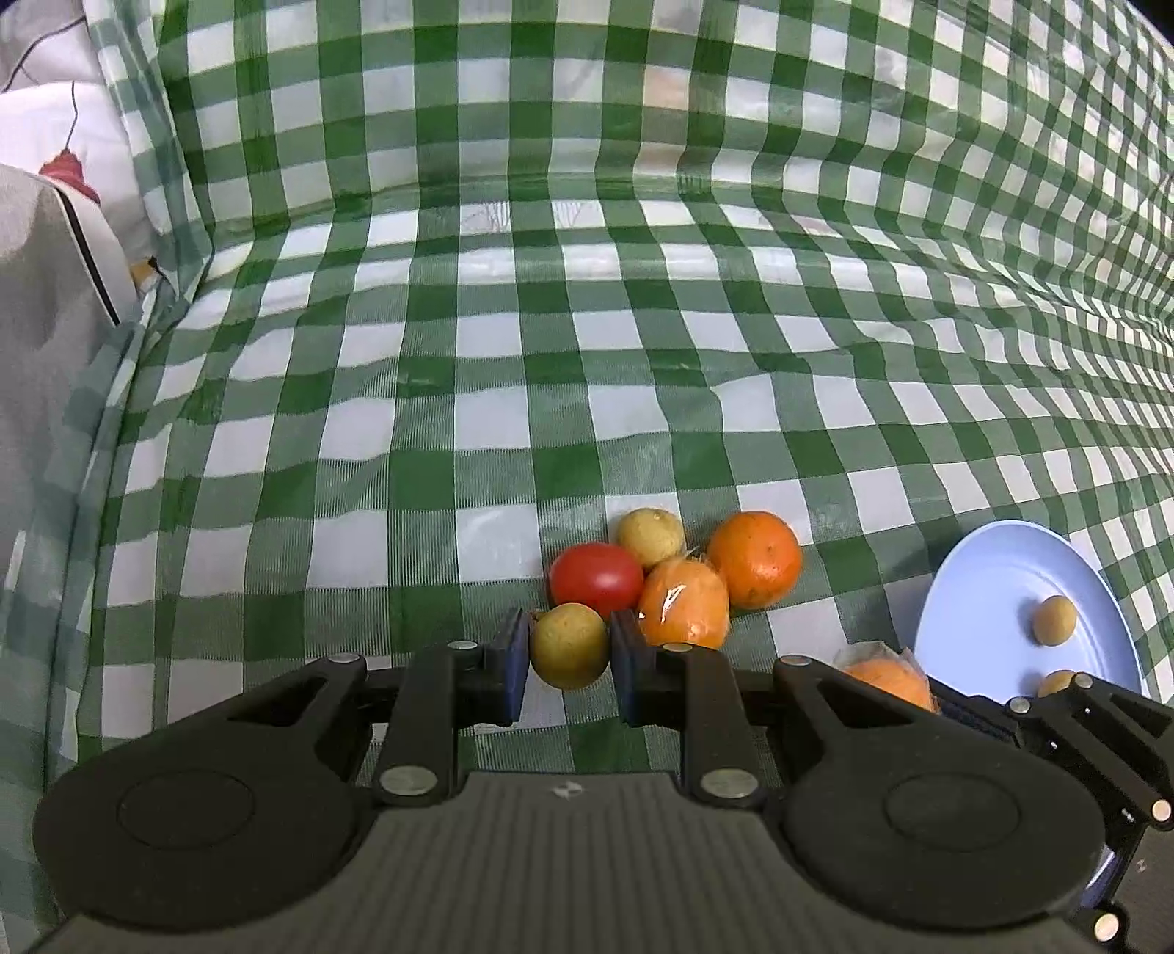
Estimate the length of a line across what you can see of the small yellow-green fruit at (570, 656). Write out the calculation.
Real size ≈ 2.3 cm
Opposite edges: (570, 603), (570, 690)
Size in the image = 690 - 603 = 87 px
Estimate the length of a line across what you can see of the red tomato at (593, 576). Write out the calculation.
Real size ≈ 3.3 cm
Opposite edges: (551, 565), (642, 589)
Size in the image = √((642 - 551)² + (589 - 565)²) = 94 px
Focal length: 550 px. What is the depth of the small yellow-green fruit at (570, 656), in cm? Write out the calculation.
Depth = focal length × real size / size in the image = 550 × 2.3 / 87 = 14.5 cm
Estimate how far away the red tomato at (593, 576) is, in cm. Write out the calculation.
Depth = focal length × real size / size in the image = 550 × 3.3 / 94 = 19.3 cm
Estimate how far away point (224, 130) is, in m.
0.242
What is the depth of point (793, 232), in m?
0.338
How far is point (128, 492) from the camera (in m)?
0.198
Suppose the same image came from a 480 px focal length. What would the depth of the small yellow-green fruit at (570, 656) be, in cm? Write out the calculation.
Depth = focal length × real size / size in the image = 480 × 2.3 / 87 = 12.7 cm
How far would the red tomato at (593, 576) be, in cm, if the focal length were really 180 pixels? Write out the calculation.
Depth = focal length × real size / size in the image = 180 × 3.3 / 94 = 6.3 cm
